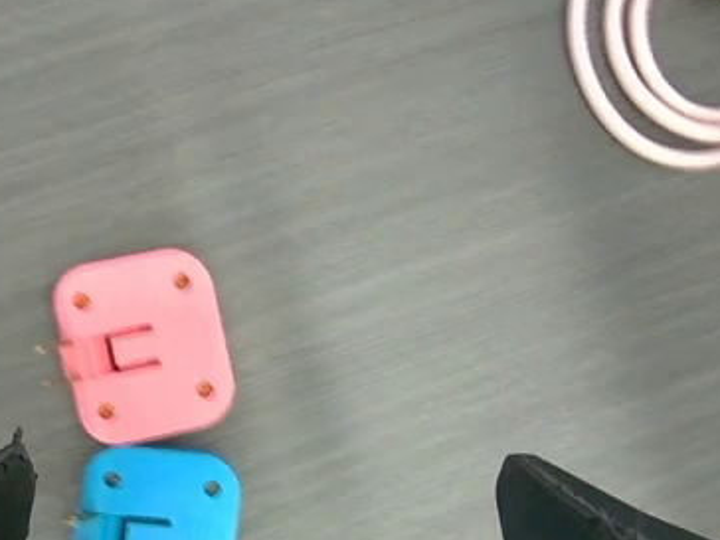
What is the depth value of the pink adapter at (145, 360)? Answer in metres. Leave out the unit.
0.281
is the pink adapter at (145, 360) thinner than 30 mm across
Nope.
